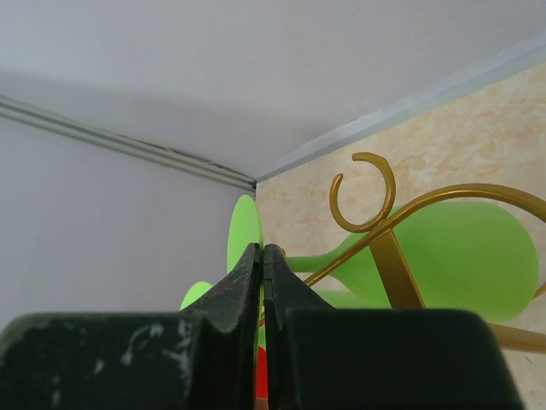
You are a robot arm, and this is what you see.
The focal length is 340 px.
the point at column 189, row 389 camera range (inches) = 1.2
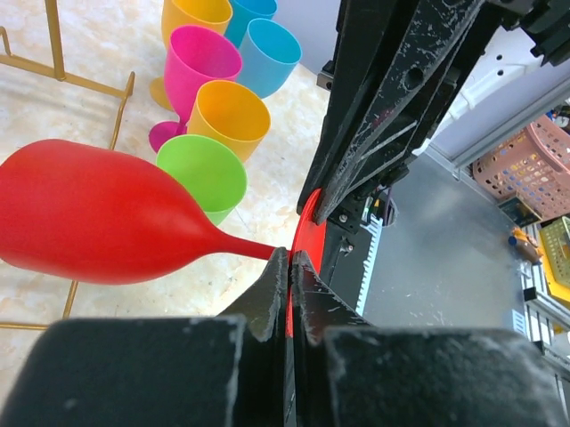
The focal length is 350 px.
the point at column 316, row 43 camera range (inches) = 30.4
